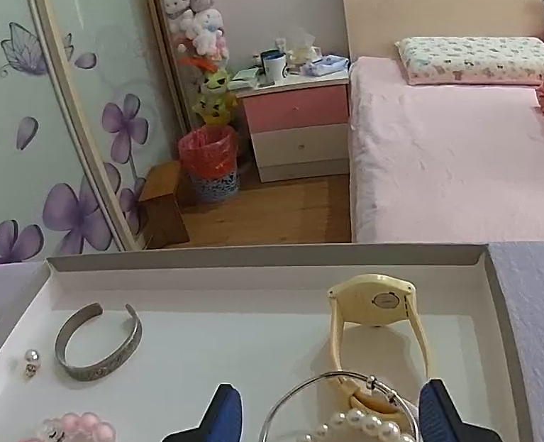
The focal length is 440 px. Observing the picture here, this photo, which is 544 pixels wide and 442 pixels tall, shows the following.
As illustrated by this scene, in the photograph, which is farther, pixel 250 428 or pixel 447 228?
pixel 447 228

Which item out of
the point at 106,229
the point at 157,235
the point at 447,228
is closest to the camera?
the point at 447,228

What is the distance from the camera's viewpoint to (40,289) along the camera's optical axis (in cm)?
31.3

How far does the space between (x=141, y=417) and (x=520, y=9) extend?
2132mm

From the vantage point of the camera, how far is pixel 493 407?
0.176 metres

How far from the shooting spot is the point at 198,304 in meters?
0.284

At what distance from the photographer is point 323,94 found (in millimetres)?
1758

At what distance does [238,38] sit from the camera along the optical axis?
2.013 meters

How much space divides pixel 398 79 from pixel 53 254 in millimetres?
1374

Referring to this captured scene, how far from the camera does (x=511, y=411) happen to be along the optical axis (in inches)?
6.20

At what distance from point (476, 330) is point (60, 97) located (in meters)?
1.478

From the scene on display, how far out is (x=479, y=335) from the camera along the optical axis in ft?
0.710

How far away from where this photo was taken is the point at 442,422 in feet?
0.288

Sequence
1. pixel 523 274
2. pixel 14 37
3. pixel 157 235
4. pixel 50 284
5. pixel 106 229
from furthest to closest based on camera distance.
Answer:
pixel 157 235
pixel 106 229
pixel 14 37
pixel 50 284
pixel 523 274

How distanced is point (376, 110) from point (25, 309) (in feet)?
4.134

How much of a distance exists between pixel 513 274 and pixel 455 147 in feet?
2.964

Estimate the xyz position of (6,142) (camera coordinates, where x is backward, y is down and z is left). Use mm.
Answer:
(-1090, -251, 776)

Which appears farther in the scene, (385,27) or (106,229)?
(385,27)

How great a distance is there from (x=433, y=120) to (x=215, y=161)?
0.954m

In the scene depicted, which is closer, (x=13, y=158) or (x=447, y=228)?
(x=447, y=228)

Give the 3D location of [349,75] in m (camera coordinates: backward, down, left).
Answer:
(-1.784, -0.629, -0.312)

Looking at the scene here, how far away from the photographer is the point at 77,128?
1399 mm

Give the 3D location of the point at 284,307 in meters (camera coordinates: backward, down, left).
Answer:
(-0.267, 0.053, -0.008)
